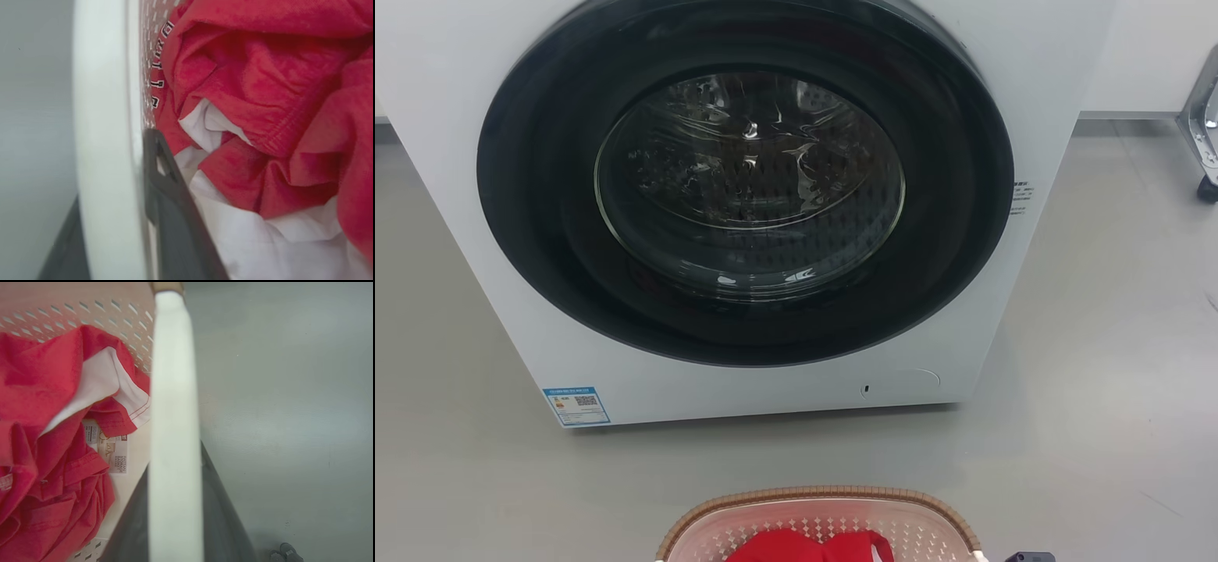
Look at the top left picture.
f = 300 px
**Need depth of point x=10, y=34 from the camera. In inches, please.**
12.5 inches

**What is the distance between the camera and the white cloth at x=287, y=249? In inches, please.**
6.8 inches

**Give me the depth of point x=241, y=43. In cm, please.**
17.3 centimetres

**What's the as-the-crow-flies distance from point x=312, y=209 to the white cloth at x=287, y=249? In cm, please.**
2.6 centimetres

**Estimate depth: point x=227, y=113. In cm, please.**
17.3 centimetres

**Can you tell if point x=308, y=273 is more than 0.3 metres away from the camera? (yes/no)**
No

